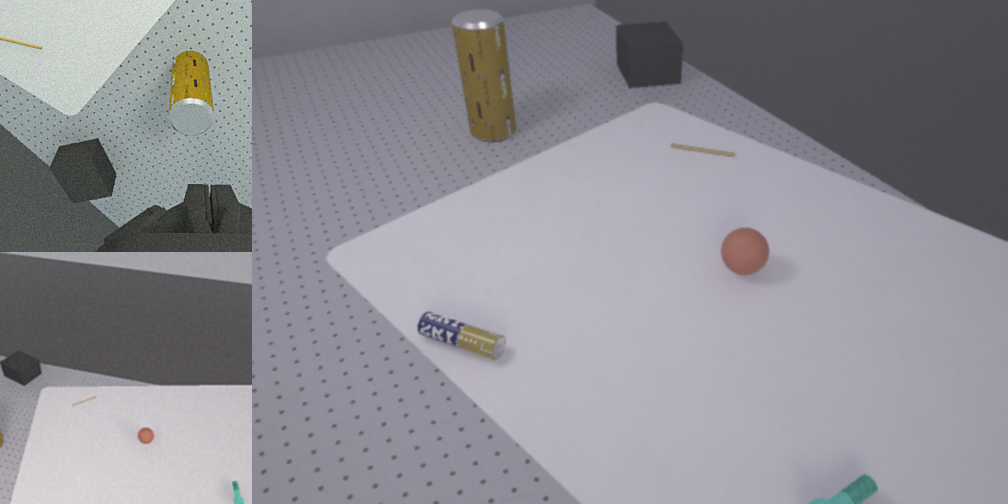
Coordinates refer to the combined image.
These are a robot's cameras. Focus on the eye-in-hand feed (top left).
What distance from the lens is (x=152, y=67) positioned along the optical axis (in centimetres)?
52.0

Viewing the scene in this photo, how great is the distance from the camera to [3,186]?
80.75 inches

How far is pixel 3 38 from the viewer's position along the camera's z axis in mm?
523

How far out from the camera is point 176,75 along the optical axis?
0.45 m

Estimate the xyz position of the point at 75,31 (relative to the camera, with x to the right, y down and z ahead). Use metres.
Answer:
(-0.066, -0.127, 0.504)

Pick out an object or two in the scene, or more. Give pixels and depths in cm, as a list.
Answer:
- can (191,94): 39.8 cm
- box (83,171): 58.4 cm

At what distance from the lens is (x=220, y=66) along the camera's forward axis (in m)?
0.50

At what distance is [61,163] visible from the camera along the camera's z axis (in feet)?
1.93

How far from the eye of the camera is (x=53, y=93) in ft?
1.87

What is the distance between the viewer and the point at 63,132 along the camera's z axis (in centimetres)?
61.6
